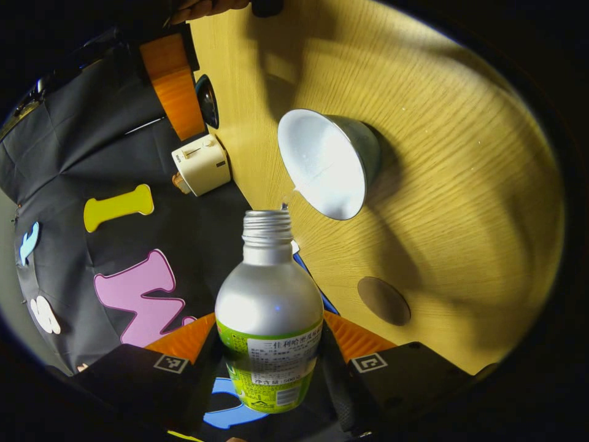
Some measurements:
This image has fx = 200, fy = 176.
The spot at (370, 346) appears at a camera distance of 84 mm.
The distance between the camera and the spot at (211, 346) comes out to 82 mm.
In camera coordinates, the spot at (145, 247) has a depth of 479 mm.
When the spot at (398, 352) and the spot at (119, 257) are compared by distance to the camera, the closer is the spot at (398, 352).
